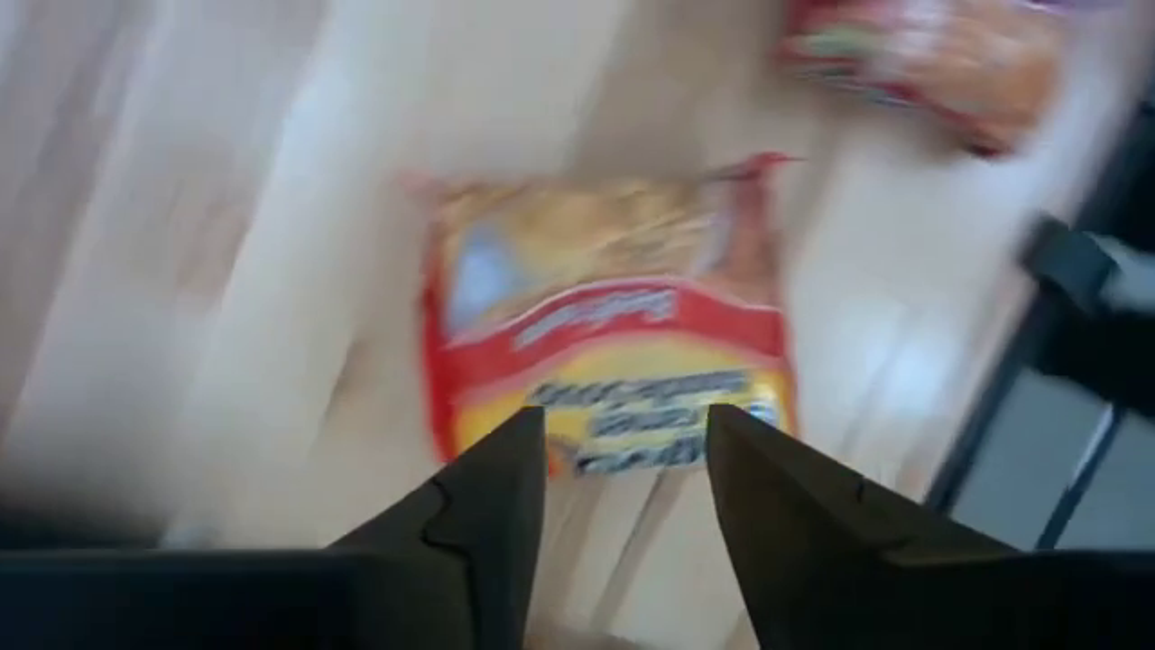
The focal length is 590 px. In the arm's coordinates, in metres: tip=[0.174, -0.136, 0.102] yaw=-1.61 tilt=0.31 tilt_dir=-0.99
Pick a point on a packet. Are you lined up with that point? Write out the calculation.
Packet: at (603, 316)
Where the gripper would land: (565, 364)
Offset right in the image ≈ 0.012 m
Offset up in the image ≈ 0.012 m
Image right, in the arm's axes = (cos(yaw), sin(yaw)) = (cos(-1.61), sin(-1.61)) = (-0.039, -0.999)
Image up, in the arm's axes = (-sin(yaw), cos(yaw)) = (0.999, -0.039)
Move = offset right · image right + offset up · image up = 0.012 · (-0.039, -0.999) + 0.012 · (0.999, -0.039) = (0.012, -0.012) m
Target = tip + move = (0.174, -0.136) + (0.012, -0.012) = (0.186, -0.148) m
Length of the move = √(0.012² + (-0.012)²) = 0.017 m
Lined up (within 0.02 m)? 0.017 < 0.02, so yes
